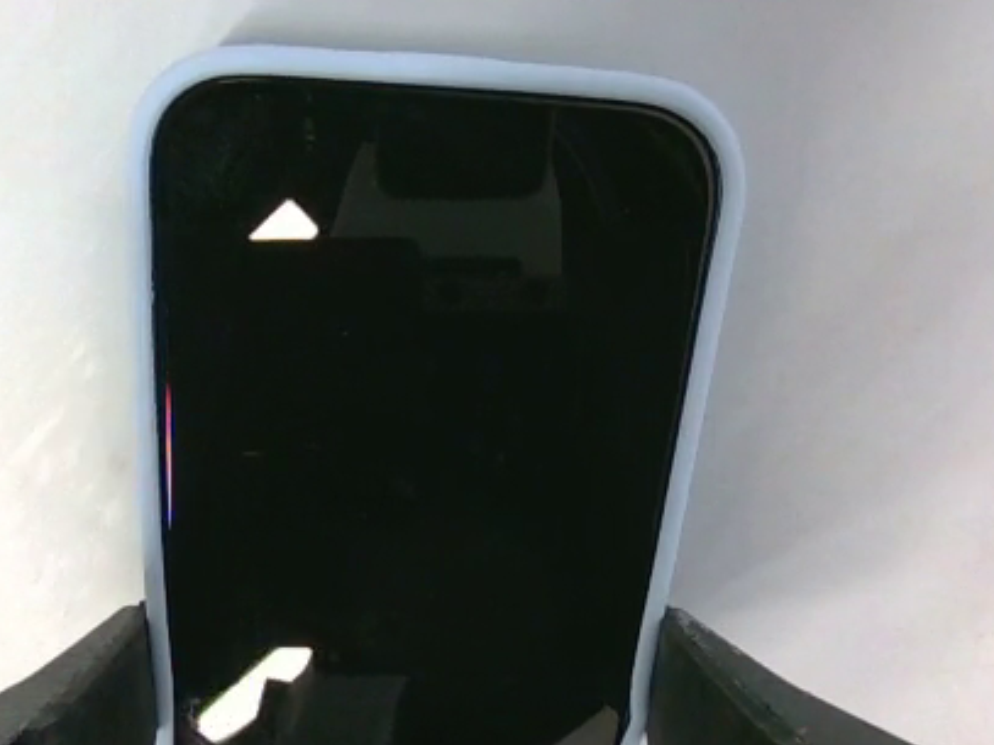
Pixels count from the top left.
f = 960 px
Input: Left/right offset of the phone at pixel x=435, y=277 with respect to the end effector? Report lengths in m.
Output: right 0.004
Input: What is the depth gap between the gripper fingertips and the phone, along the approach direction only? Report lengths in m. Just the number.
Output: 0.018
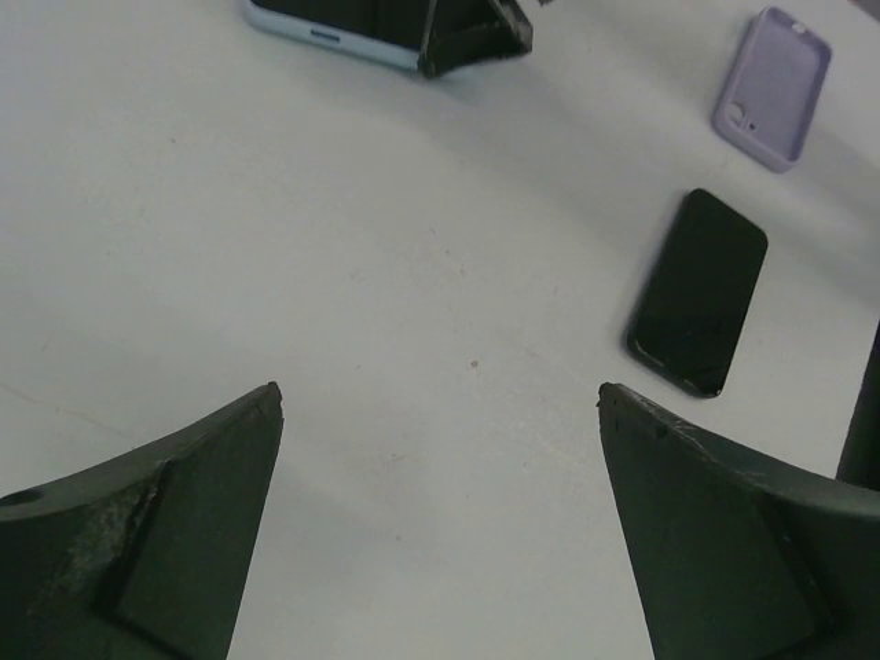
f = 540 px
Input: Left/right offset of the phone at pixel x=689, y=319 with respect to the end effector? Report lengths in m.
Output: right 0.164
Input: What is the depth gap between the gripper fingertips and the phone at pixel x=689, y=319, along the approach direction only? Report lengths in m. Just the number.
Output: 0.150
